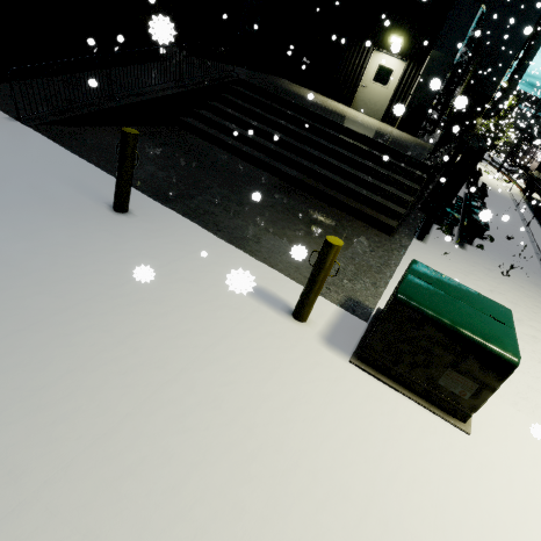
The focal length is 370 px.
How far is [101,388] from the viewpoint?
3.11 m

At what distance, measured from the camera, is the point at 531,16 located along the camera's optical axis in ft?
78.6

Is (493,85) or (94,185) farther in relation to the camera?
(493,85)

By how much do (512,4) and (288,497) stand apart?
34.0 meters

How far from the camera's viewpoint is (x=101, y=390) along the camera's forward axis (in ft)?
10.1

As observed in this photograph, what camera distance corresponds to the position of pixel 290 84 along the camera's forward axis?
16.3 m

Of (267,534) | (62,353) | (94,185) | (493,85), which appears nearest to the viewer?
(267,534)

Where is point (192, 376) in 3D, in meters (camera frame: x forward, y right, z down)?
(3.46, -0.70, 0.98)

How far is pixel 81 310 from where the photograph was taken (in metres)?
3.74

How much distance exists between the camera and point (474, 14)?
43.6 ft

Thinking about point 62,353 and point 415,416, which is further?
point 415,416

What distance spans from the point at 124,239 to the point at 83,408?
256 centimetres

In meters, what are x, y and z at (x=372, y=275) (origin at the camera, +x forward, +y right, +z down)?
(6.60, 1.86, 0.10)

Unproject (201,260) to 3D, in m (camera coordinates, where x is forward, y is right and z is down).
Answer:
(5.14, -0.92, -0.13)

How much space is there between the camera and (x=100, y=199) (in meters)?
5.65

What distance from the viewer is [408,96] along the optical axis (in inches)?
606

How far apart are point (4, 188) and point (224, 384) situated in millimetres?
4019

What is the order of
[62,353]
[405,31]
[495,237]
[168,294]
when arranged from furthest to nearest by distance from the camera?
[405,31]
[495,237]
[168,294]
[62,353]

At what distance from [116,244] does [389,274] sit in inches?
184

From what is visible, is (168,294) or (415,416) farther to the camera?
(168,294)

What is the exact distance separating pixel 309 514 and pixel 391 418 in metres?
1.45

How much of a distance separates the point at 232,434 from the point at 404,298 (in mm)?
2157

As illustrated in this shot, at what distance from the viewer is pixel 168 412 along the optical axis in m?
3.09
